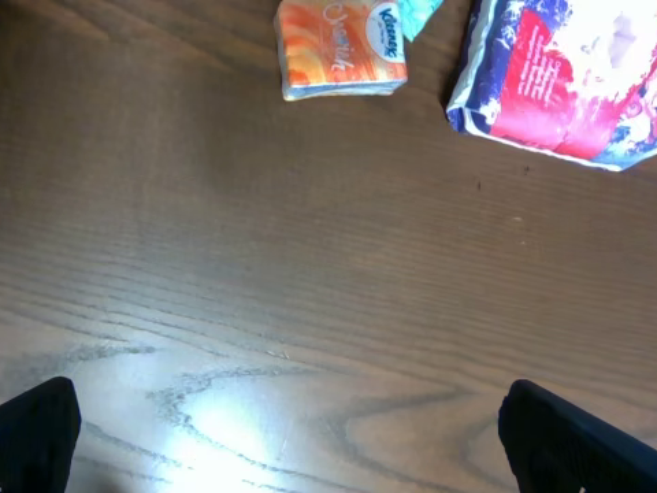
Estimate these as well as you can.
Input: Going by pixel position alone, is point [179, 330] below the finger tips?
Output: No.
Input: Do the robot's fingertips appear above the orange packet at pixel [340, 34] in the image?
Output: No.
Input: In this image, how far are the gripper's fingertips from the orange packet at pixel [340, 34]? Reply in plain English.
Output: Approximately 220mm.
